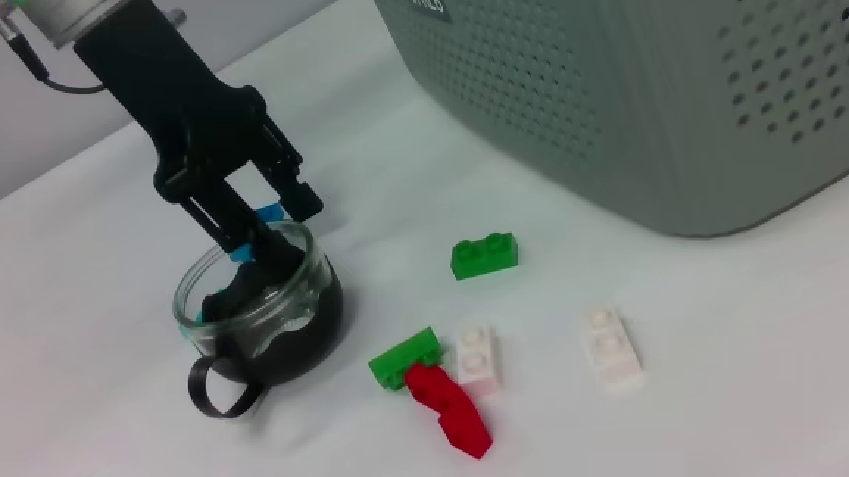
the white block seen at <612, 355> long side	35 millimeters
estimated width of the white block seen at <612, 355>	17 millimeters
